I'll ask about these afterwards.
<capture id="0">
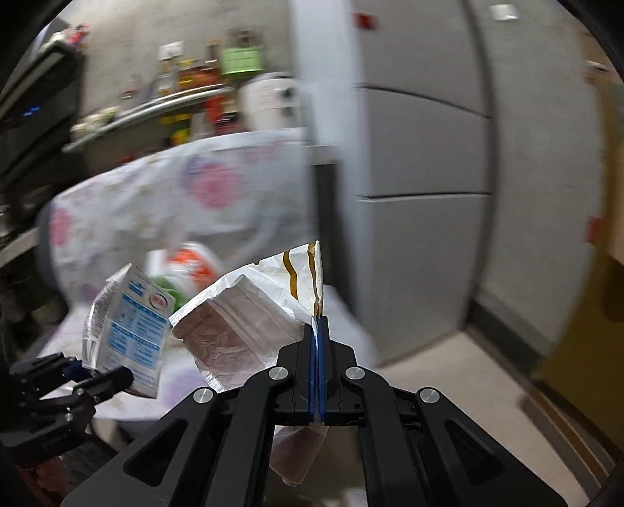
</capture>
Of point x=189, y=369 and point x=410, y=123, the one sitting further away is point x=410, y=123.
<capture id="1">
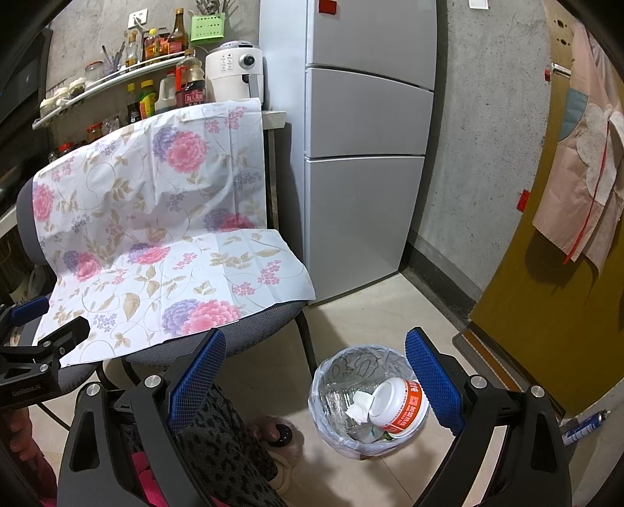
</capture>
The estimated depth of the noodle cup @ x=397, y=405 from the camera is 398 millimeters.
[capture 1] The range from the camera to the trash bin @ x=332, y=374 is 535 millimeters.
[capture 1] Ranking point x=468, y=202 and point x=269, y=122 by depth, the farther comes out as point x=468, y=202.
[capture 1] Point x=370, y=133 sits 646 millimeters from the camera.
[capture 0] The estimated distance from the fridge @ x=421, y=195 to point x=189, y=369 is 645 millimeters.
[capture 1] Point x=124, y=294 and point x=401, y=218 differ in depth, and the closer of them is point x=124, y=294.
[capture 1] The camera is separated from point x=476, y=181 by 719 millimeters.
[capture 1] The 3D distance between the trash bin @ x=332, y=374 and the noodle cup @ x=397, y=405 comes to 184 millimeters.
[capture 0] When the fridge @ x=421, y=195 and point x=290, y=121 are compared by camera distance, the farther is point x=290, y=121.
